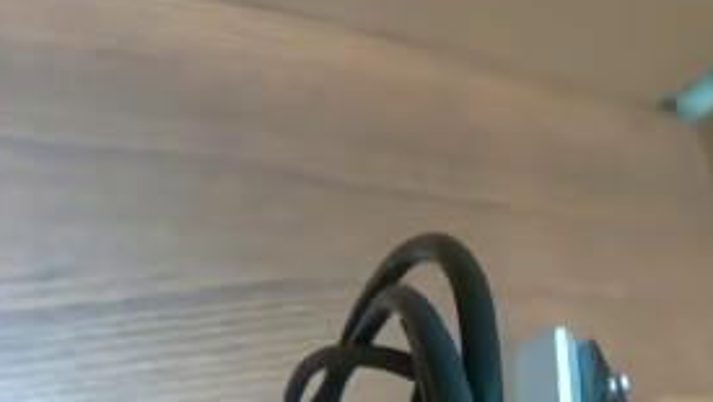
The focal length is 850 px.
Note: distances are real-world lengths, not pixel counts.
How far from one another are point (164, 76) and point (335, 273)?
199mm

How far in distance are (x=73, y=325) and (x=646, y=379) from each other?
53.4cm

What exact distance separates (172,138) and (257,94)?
90mm

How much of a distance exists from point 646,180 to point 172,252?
1.903 ft

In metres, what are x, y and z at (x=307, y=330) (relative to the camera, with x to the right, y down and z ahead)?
(-0.035, 0.098, 0.649)

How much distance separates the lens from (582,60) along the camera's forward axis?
0.93 meters

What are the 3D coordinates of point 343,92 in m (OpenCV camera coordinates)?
(-0.008, -0.096, 0.779)

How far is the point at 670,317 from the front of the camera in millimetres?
869

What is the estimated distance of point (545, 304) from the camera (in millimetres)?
784

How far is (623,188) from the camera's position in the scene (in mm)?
930

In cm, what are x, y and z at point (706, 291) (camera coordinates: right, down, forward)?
(40.5, 10.4, 92.3)

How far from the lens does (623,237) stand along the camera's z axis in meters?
0.89

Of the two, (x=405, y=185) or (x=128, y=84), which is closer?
(x=128, y=84)

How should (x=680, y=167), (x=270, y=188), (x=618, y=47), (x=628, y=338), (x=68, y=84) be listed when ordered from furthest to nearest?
1. (x=680, y=167)
2. (x=618, y=47)
3. (x=628, y=338)
4. (x=270, y=188)
5. (x=68, y=84)

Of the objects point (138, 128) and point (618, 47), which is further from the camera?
point (618, 47)

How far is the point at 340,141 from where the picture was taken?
75.1 cm

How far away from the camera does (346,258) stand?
0.70 metres

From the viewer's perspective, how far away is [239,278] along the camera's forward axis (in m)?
0.64

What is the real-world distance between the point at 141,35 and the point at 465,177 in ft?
1.00

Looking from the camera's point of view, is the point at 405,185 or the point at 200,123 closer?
the point at 200,123

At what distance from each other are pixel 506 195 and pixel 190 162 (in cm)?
31.3

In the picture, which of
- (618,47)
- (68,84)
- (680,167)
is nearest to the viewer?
(68,84)

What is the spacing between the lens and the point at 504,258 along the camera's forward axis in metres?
0.79
